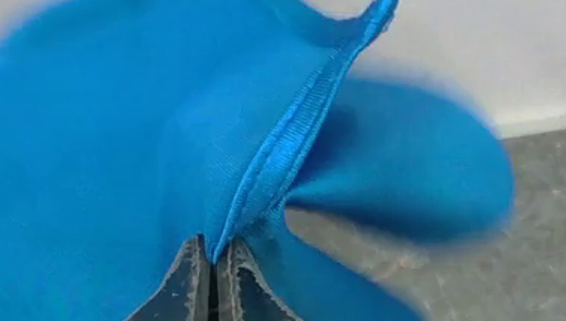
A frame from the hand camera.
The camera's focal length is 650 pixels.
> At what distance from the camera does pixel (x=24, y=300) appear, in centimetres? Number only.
18.2
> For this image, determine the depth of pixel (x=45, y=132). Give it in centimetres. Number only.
21.2
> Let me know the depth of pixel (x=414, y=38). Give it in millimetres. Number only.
596
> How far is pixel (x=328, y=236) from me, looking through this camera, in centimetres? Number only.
64.6
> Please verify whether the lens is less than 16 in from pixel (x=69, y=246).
Yes.
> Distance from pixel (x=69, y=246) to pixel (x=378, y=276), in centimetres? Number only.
45.7
